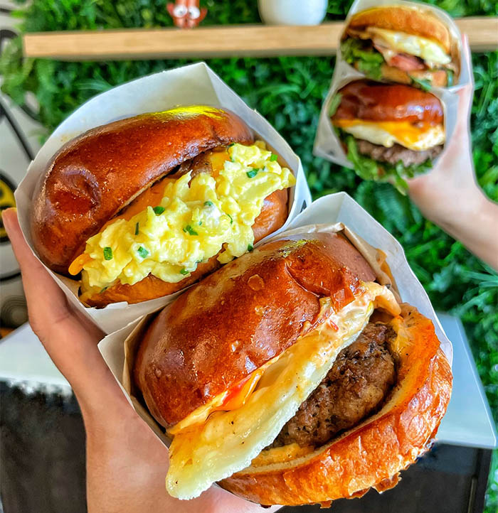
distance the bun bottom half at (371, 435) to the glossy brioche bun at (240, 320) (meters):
0.055
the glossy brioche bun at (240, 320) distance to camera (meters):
0.183
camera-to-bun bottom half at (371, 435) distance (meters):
0.180
